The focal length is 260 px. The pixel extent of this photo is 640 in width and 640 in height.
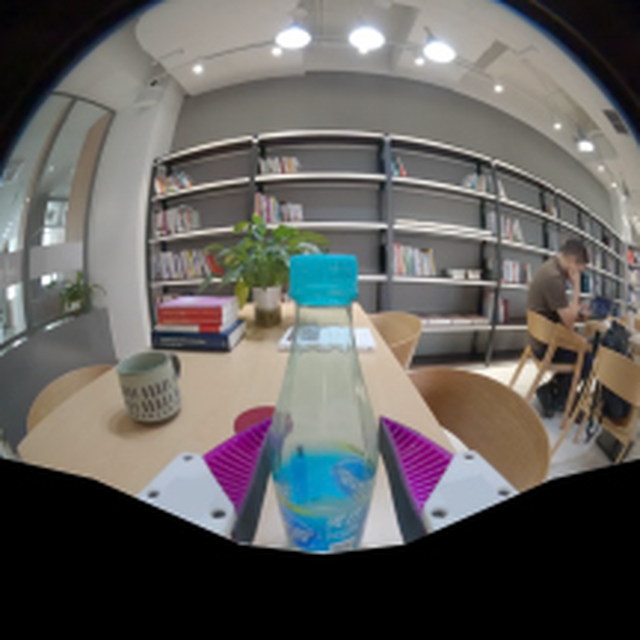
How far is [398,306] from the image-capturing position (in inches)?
93.59

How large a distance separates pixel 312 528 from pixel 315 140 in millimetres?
2476

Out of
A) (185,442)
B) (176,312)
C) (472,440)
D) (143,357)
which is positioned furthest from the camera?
(176,312)

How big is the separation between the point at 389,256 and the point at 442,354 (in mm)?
1248

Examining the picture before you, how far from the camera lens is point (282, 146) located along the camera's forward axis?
2002mm

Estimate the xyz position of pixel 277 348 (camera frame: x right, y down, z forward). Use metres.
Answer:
(-0.112, 0.073, 0.666)

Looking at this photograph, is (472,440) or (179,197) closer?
(472,440)

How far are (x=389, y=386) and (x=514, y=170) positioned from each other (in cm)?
285.8

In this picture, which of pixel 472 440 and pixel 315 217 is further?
pixel 315 217

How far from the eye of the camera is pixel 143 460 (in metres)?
0.230

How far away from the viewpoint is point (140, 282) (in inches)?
77.53

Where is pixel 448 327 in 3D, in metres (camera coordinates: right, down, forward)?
(1.130, 0.065, 2.079)

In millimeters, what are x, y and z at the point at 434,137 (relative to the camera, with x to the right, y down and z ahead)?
(1161, -1871, 1954)

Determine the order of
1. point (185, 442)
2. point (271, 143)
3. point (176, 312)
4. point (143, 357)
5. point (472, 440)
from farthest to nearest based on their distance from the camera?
point (271, 143) > point (176, 312) > point (472, 440) > point (143, 357) > point (185, 442)

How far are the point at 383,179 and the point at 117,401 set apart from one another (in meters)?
2.141

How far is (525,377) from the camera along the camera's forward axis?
180.1cm

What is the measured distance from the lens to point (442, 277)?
2098 mm

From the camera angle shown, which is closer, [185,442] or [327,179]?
[185,442]

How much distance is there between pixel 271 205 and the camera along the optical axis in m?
1.962

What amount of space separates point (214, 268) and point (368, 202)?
1.492 metres

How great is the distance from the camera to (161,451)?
0.839 feet

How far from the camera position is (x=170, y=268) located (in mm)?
2118

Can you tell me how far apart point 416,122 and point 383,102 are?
405 mm
